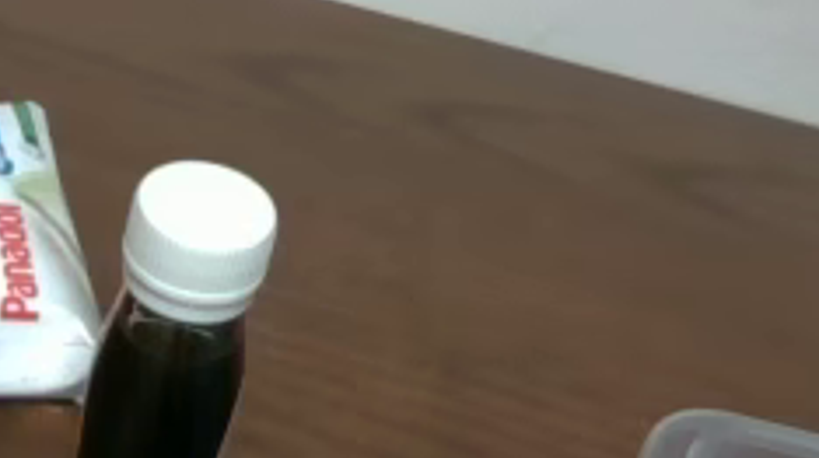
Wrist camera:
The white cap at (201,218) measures 29 millimeters across.
